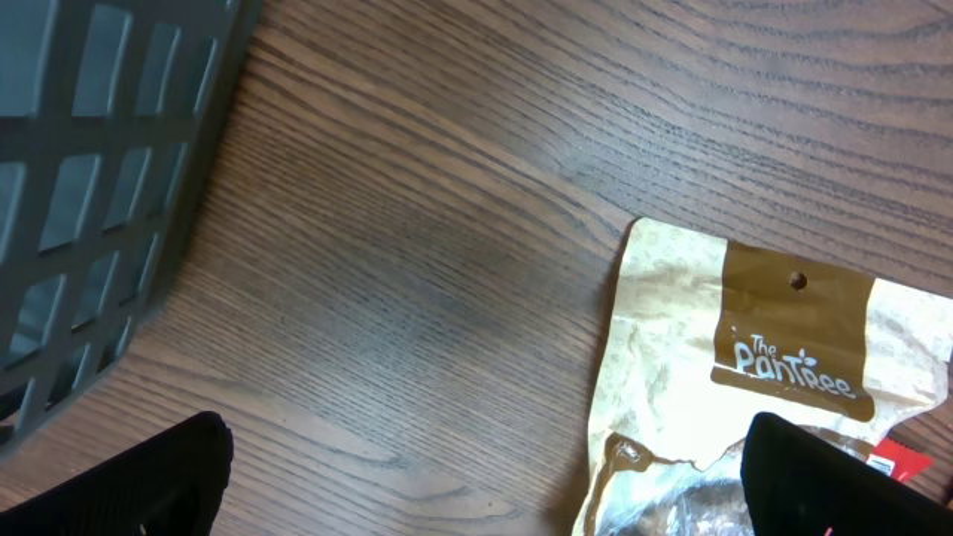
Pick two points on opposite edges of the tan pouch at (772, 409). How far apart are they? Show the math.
True size ≈ 11.8 cm
Edges: (599, 374), (885, 433)
Apparent size = √((885 - 599)² + (433 - 374)²) = 292 px
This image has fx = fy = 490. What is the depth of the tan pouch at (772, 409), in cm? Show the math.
Depth = focal length · true size / apparent size = 490 · 11.8 / 292 = 19.8 cm
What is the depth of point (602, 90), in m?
0.201
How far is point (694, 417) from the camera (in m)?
0.209
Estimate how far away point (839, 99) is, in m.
0.197
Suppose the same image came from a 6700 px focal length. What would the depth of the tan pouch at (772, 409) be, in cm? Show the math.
Depth = focal length · true size / apparent size = 6700 · 11.8 / 292 = 270.8 cm
